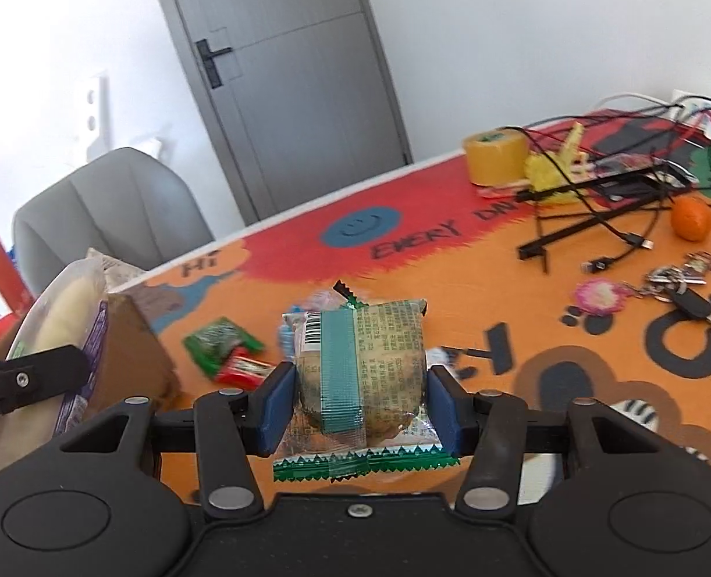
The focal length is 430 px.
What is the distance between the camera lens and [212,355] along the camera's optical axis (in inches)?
13.33

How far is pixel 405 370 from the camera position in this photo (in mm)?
126

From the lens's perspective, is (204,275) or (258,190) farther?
(258,190)

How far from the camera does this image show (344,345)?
0.436ft

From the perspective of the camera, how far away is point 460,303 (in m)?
0.34

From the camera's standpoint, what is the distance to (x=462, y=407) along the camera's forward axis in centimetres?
9.8

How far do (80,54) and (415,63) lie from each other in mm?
1466

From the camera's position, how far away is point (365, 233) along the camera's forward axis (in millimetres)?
485

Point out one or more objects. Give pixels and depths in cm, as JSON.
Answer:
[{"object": "box", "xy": [139, 345], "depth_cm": 29.3}, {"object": "colourful mat", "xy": [465, 281], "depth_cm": 35.8}, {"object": "yellow tape roll", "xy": [497, 153], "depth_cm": 46.3}, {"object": "green-edged wrapper", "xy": [366, 368], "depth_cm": 12.7}]

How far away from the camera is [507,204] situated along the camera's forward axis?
1.461 feet

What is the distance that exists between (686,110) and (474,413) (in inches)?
22.91

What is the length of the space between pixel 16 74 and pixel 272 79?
1255 millimetres

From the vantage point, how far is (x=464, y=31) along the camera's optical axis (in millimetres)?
1084

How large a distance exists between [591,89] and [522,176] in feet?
1.53

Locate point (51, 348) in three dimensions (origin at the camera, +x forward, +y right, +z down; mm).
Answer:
(152, -130, 27)

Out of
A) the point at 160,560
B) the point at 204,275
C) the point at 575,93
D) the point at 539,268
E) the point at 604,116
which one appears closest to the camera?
the point at 160,560

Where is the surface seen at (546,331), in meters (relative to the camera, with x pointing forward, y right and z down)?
(0.284, 0.134, 0.031)

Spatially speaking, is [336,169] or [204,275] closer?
[204,275]
